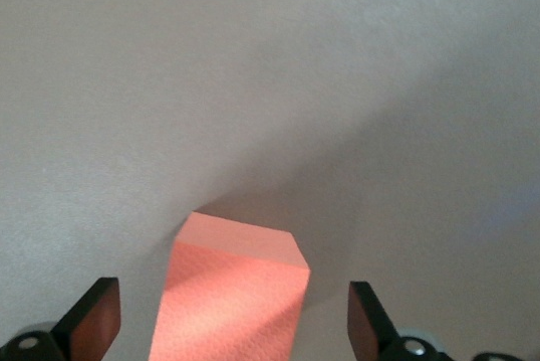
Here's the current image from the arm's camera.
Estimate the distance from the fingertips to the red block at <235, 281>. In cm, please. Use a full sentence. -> From the end effector fingertips to the red block at <235, 281> it is 0.8 cm.
